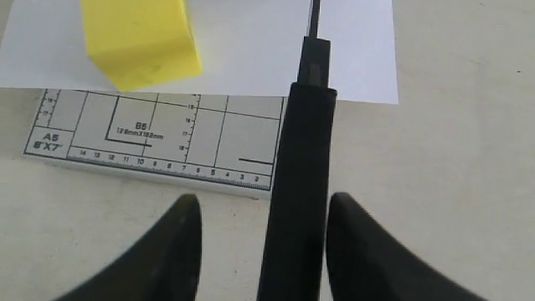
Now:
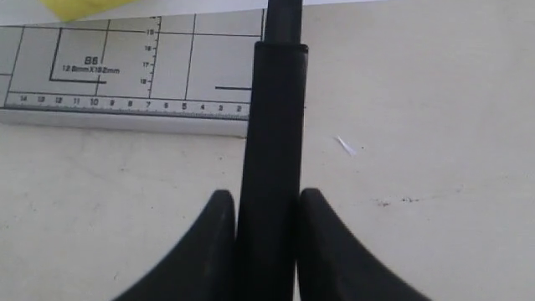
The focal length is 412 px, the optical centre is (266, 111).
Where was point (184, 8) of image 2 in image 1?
[220, 90]
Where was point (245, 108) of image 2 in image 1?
[262, 179]
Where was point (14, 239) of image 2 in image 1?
[56, 267]
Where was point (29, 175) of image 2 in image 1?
[74, 213]
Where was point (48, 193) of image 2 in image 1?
[89, 230]
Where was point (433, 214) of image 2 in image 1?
hidden
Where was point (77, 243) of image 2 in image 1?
hidden
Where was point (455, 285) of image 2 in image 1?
out of view
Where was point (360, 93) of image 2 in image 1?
[357, 170]
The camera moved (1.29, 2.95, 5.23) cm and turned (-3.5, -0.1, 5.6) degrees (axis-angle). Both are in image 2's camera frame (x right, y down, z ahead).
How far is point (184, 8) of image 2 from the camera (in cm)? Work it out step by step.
Match in image 1: (220, 90)
Lens distortion: small
Corrected for the turn = (220, 90) rotated by (3.5, 0.1, -5.6) degrees = (217, 69)
Parallax in y = 69 − 8 = 61 px
Pixels from centre = 69 − 111 = -42 px
Depth = (focal length × move down − pixels from centre × move ahead) ÷ parallax = (412 × 2.95 − (-42) × 5.23) ÷ 61 = (1215.4 − (-219.66)) ÷ 61 = 1435.06 ÷ 61 = 23.5 cm
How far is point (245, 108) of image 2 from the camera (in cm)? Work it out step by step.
Match in image 1: (262, 179)
Lens distortion: small
Corrected for the turn = (262, 179) rotated by (3.5, 0.1, -5.6) degrees = (268, 153)
Parallax in y = 153 − 108 = 45 px
Pixels from centre = 153 − 111 = 42 px
Depth = (focal length × move down − pixels from centre × move ahead) ÷ parallax = (412 × 2.95 − 42 × 5.23) ÷ 45 = (1215.4 − 219.66) ÷ 45 = 995.74 ÷ 45 = 22.1 cm
